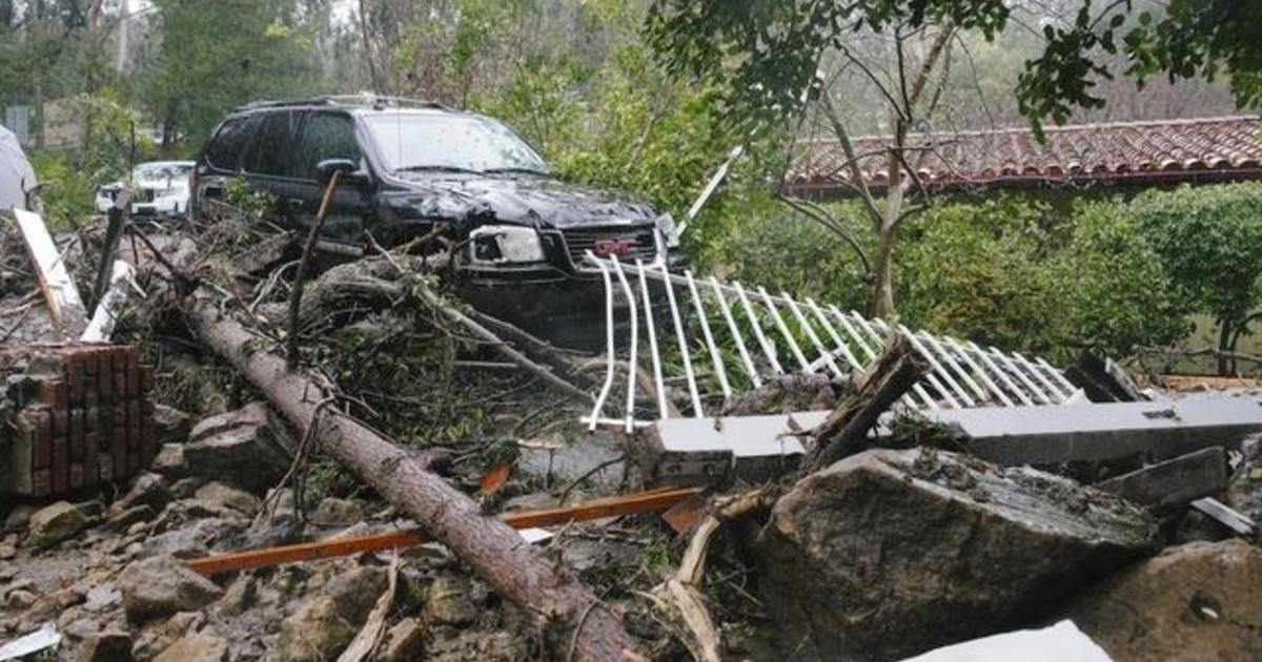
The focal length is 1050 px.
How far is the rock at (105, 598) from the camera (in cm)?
422.7
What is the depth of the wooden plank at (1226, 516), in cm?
386.3
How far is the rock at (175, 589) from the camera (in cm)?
392.0
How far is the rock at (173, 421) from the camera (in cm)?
594.1
